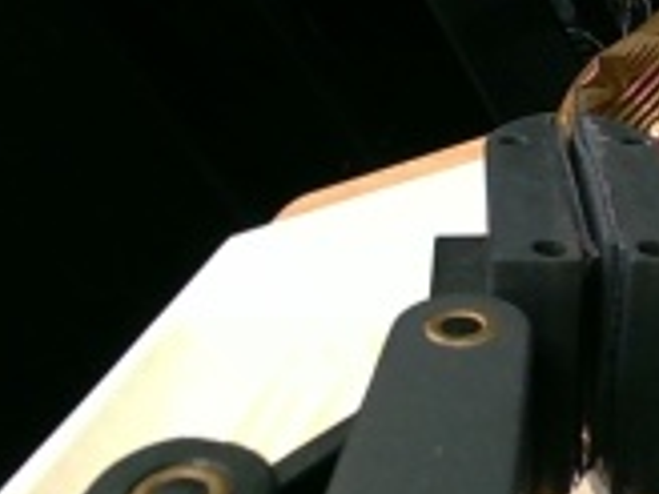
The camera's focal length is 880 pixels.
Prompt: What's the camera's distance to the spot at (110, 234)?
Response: 1.44 meters

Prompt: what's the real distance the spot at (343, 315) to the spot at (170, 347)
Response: 0.09 meters

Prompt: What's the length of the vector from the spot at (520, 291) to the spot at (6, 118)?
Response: 1.39 meters

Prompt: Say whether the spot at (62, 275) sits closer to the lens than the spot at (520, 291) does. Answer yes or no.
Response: no

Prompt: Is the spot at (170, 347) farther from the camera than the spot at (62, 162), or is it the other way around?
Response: the spot at (62, 162)

